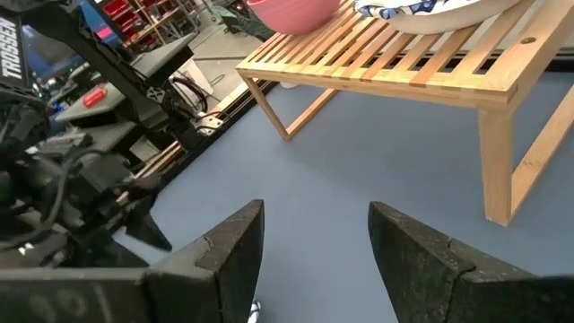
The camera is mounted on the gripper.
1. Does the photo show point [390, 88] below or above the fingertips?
above
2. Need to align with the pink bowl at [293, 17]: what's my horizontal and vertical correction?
left by 0.011 m, up by 0.107 m
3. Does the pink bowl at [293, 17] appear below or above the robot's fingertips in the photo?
above
